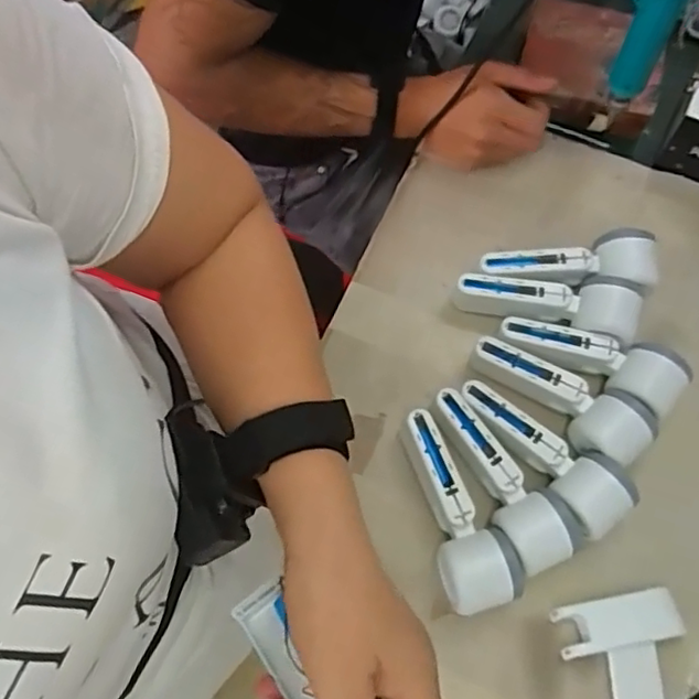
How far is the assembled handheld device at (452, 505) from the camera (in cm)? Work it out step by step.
Edge pixels: (419, 409), (486, 610)
Actual size ≈ 17.9 cm
Size in pixels = √((486 − 419)² + (610 − 409)²) = 212 px
Focal length ≈ 670 px
Depth = focal length × actual size / size in pixels = 670 × 17.9 / 212 = 56.6 cm
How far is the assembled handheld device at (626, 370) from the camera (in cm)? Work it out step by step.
Edge pixels: (505, 318), (675, 403)
Actual size ≈ 17.4 cm
Size in pixels = √((675 − 505)² + (403 − 318)²) = 190 px
Depth = focal length × actual size / size in pixels = 670 × 17.4 / 190 = 61.4 cm
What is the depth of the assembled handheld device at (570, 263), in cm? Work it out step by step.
Edge pixels: (479, 260), (657, 266)
Actual size ≈ 17.2 cm
Size in pixels = √((657 − 479)² + (266 − 260)²) = 178 px
Depth = focal length × actual size / size in pixels = 670 × 17.2 / 178 = 64.7 cm
